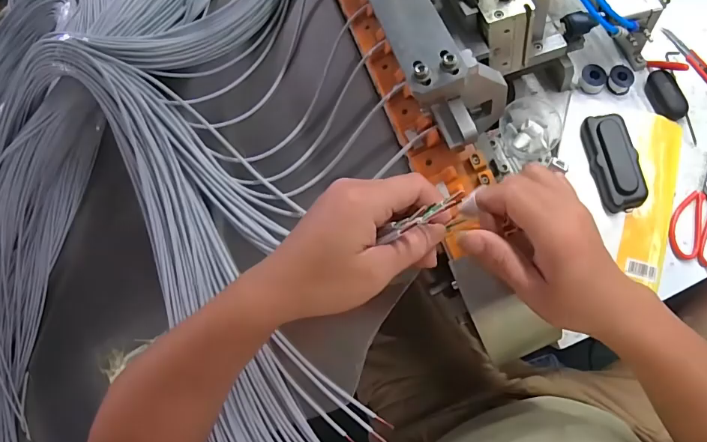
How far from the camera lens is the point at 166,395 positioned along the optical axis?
29.9 centimetres

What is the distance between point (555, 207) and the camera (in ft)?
0.883

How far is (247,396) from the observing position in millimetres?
364

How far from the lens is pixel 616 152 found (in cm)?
41.8

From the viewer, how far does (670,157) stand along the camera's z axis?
424 millimetres

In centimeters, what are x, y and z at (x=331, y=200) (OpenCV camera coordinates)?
(-1.3, -1.2, 27.7)

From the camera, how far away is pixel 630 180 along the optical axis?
1.340 ft

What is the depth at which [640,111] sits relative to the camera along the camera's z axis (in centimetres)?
44.5

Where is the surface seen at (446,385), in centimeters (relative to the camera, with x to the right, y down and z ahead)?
(10.7, 19.8, 52.1)

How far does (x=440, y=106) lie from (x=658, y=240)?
0.941 feet

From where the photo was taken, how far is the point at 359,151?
0.398 metres

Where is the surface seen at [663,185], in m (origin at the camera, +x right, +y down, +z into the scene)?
(0.334, -0.046, 0.422)

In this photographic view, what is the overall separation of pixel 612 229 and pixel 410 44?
0.953 feet

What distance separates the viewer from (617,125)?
424 millimetres
